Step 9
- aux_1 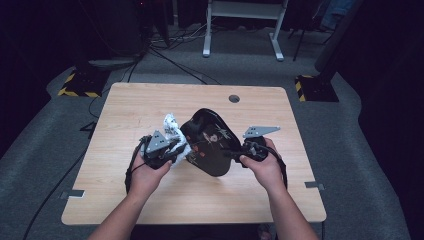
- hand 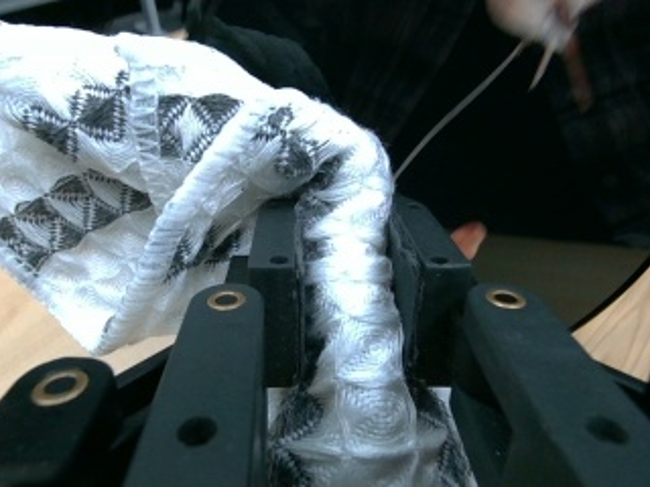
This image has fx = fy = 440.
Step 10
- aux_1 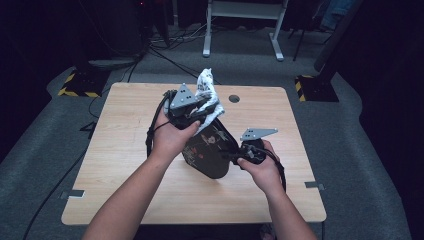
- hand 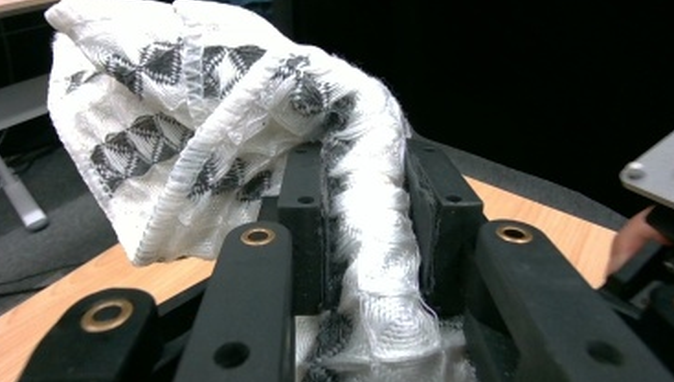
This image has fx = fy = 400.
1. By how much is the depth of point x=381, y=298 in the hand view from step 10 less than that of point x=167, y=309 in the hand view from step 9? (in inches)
1.0 in
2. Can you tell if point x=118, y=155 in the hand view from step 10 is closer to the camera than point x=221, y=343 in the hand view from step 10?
no
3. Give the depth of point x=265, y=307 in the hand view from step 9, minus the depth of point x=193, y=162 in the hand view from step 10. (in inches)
-0.9 in
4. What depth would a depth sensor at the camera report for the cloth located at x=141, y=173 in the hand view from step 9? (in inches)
roughly 3.7 in
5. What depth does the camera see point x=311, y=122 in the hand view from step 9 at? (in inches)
roughly 3.8 in
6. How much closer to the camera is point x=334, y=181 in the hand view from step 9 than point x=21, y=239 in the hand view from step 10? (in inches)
51.6 in
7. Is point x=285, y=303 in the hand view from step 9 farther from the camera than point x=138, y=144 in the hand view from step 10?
no
